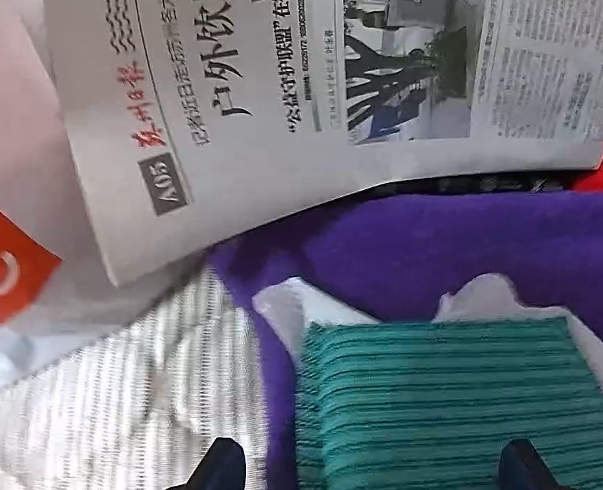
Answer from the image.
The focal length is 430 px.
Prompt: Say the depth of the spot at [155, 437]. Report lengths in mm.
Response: 182 mm

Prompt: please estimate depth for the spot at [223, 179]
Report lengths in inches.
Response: 6.2 in

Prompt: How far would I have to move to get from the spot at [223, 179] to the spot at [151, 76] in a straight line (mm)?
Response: 48 mm

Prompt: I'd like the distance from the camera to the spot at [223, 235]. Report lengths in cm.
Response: 16.3 cm

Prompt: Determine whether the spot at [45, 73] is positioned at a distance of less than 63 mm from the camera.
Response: no

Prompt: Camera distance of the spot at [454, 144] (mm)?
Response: 198 mm

